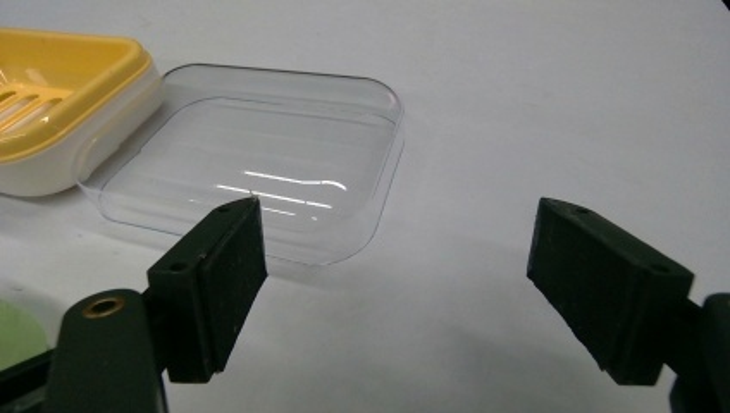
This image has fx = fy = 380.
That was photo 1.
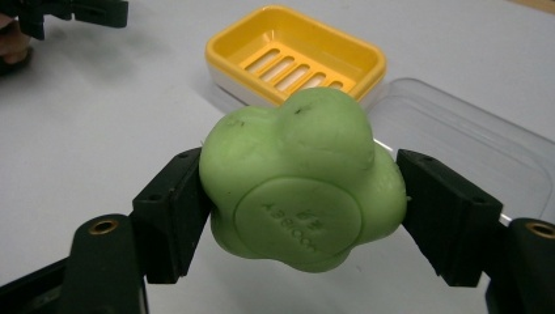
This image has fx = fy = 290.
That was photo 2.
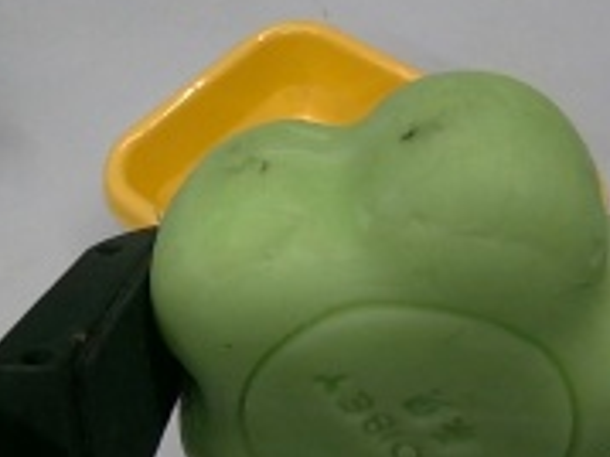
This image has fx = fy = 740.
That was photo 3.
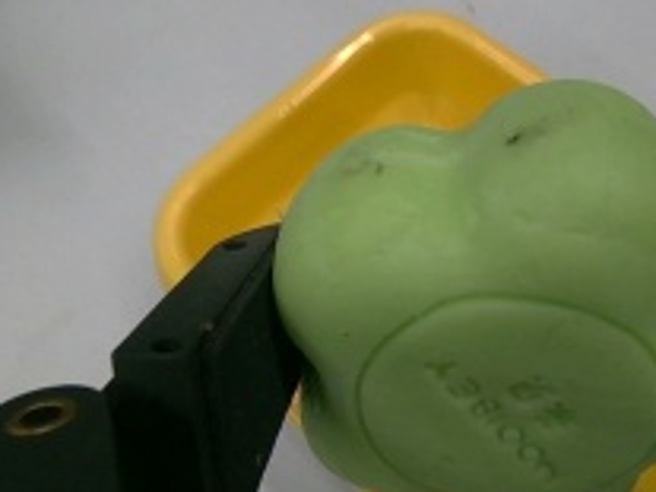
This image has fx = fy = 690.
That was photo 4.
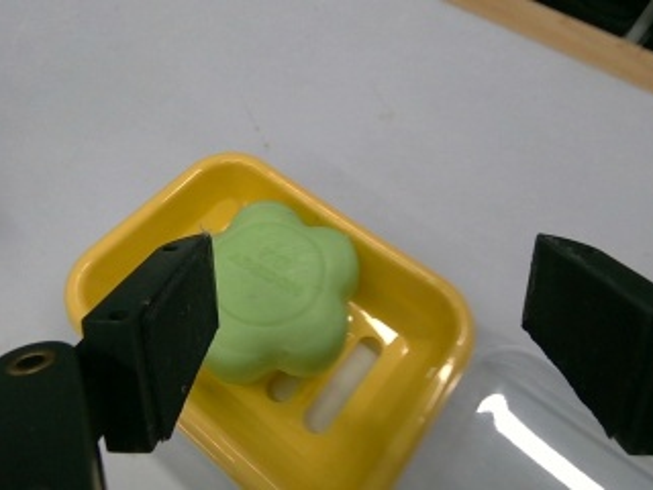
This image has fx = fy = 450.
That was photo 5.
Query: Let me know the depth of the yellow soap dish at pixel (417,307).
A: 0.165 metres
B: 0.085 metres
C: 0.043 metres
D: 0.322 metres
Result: A: 0.165 metres
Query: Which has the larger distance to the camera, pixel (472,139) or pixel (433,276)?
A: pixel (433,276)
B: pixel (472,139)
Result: B: pixel (472,139)
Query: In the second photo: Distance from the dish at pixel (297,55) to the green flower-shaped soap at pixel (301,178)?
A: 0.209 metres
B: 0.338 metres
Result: A: 0.209 metres
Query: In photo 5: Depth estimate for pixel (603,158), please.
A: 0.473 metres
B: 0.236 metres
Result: B: 0.236 metres
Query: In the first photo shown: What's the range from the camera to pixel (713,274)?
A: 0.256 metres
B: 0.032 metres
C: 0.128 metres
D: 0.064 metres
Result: C: 0.128 metres
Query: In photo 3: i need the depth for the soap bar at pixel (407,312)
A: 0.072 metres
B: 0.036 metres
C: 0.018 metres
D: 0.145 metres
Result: A: 0.072 metres
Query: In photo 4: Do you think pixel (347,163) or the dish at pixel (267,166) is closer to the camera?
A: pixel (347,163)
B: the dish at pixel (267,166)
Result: A: pixel (347,163)
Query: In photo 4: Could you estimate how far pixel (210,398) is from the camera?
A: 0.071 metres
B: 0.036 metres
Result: A: 0.071 metres
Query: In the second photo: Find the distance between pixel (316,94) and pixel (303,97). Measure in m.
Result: 0.003 metres
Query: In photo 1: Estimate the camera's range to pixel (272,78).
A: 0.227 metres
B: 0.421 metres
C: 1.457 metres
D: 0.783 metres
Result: A: 0.227 metres
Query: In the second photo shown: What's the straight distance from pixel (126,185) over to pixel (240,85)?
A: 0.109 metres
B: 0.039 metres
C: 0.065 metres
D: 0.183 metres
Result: A: 0.109 metres
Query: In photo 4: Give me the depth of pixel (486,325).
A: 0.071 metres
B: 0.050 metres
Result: A: 0.071 metres
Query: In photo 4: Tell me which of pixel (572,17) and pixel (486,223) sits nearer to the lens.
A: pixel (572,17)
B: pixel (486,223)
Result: B: pixel (486,223)
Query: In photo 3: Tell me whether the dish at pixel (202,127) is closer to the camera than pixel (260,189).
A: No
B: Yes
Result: A: No
